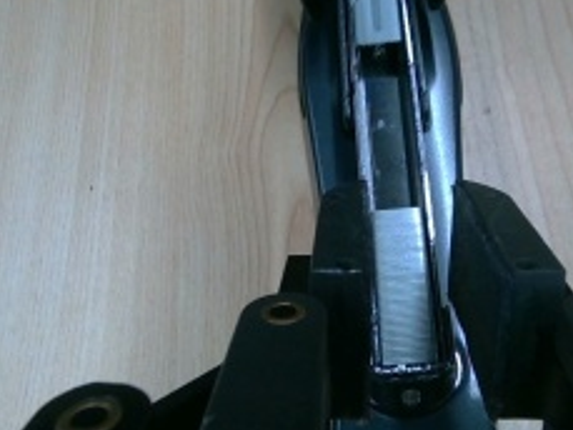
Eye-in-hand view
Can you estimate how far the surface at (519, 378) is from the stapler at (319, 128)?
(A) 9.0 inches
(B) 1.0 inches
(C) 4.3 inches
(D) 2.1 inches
C
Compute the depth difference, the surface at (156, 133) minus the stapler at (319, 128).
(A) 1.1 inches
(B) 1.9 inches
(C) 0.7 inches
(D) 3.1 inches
A
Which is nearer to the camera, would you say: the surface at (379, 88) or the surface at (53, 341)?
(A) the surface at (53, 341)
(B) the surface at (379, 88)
B
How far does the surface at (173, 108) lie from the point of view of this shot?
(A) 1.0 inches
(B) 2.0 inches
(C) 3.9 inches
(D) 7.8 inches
D
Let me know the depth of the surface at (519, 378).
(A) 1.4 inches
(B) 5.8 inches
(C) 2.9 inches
C
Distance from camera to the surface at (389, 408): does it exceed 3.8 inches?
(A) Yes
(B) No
A
